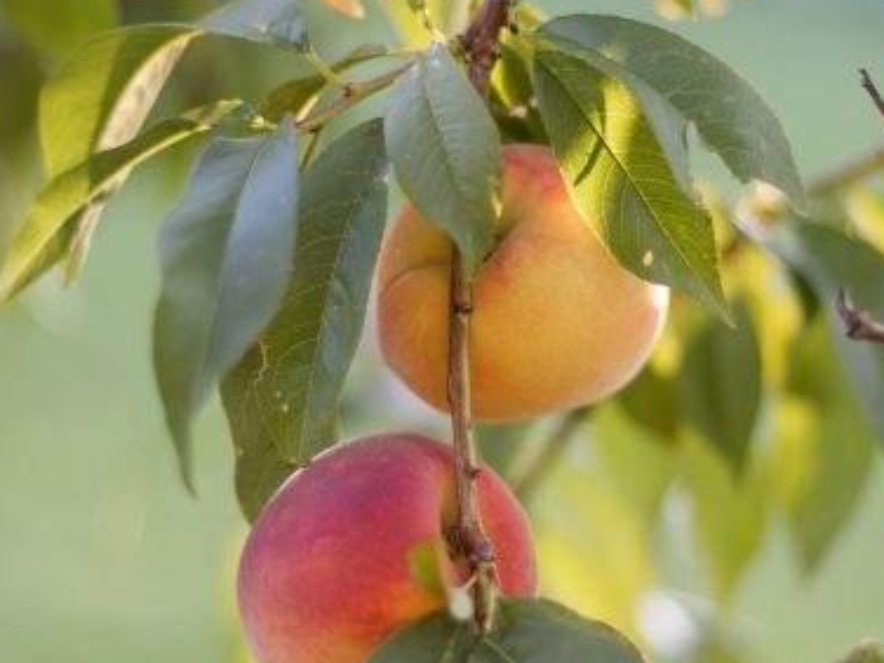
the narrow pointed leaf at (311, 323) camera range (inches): 29.2
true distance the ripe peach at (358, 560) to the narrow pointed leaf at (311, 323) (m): 0.057
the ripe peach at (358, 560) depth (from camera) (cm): 74.0
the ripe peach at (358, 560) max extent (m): 0.071
